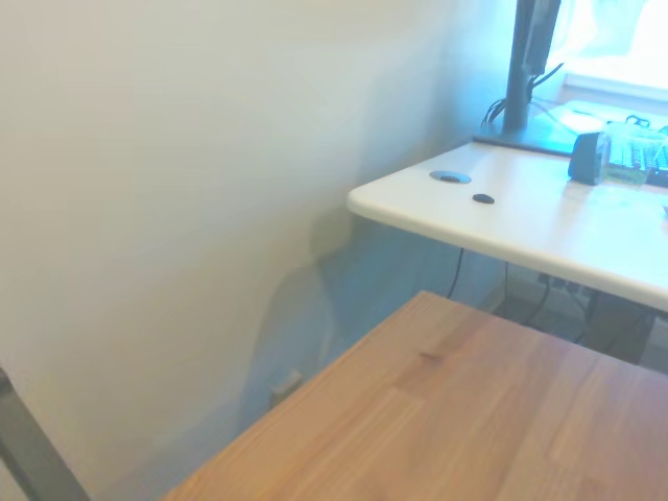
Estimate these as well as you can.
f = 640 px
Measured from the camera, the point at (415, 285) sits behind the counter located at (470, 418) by 89.2 centimetres.
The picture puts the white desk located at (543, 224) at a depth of 84.3 centimetres.
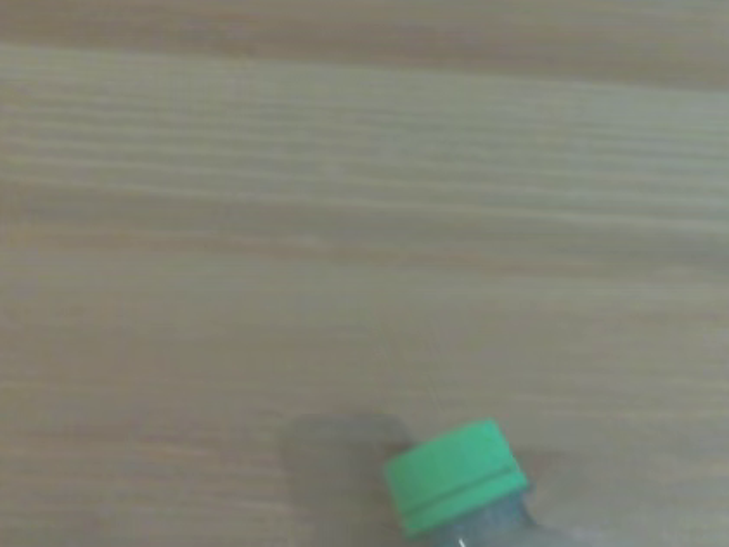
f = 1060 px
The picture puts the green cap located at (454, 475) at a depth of 23.3 centimetres.
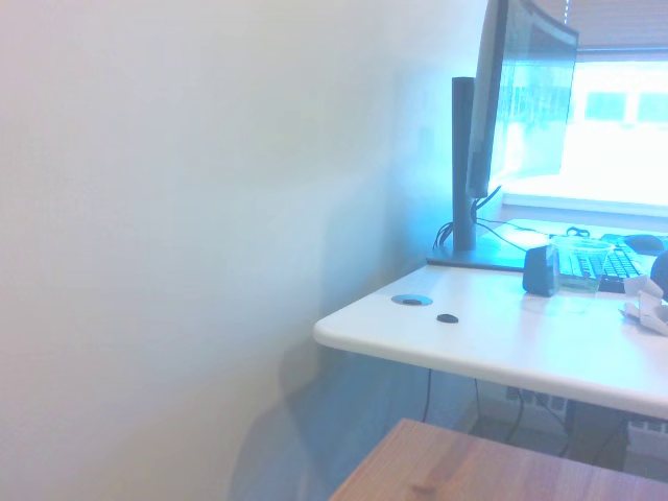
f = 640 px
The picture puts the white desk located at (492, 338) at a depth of 84.3 centimetres.
